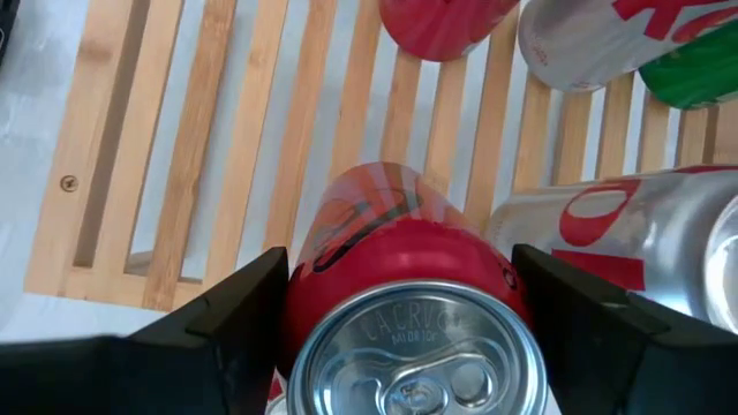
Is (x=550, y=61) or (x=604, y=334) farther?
(x=550, y=61)

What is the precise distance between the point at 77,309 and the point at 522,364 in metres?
0.395

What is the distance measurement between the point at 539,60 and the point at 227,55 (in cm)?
17.2

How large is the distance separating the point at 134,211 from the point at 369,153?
0.412 feet

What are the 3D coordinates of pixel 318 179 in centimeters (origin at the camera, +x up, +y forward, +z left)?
(1.5, 20.7, 2.7)

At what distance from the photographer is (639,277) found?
106 millimetres

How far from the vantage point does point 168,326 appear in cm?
6.2

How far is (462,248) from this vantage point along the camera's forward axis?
8.2 centimetres

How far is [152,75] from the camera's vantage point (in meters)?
0.189

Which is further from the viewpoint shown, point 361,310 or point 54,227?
point 54,227

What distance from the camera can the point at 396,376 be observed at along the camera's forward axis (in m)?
0.076

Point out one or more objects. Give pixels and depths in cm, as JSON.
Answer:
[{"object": "red can", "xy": [403, 287], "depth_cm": 7.4}, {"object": "silver can", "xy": [629, 235], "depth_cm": 11.1}]

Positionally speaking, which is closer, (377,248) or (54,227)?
(377,248)

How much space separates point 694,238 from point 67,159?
0.254m

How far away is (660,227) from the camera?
0.105m

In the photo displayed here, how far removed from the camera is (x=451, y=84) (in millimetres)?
215

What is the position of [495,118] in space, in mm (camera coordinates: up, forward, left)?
(52, 218, -75)

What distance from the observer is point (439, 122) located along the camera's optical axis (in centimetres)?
21.3
